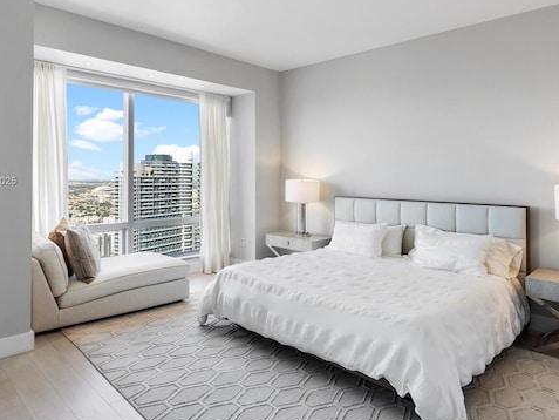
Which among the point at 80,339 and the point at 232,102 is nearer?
the point at 80,339

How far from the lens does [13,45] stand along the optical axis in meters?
2.63

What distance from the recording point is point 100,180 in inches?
172

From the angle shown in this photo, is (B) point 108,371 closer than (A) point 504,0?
Yes

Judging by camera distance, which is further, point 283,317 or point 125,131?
point 125,131

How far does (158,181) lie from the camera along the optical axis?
4.98 meters

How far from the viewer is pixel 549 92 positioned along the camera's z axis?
11.8 ft

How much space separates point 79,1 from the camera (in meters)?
3.12

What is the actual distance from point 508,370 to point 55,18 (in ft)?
15.1

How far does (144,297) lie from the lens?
3819mm

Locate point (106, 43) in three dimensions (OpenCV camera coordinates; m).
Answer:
(-1.70, -1.62, 3.58)

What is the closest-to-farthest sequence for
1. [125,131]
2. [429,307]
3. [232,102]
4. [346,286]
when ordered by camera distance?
[429,307] < [346,286] < [125,131] < [232,102]

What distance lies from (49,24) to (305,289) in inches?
125

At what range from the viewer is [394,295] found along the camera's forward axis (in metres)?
2.86

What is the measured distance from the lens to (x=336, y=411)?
2.39 metres

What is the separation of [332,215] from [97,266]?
2.90 meters

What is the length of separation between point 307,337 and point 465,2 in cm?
306

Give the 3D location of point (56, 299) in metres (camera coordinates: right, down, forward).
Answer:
(-1.92, 0.77, 3.25)

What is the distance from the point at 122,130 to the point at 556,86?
440cm

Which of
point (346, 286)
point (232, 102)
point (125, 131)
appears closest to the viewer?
point (346, 286)

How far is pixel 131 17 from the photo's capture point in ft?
11.4

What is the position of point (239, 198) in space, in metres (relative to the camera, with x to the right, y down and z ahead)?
(-0.59, -0.17, 5.60)

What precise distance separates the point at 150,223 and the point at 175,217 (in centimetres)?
39
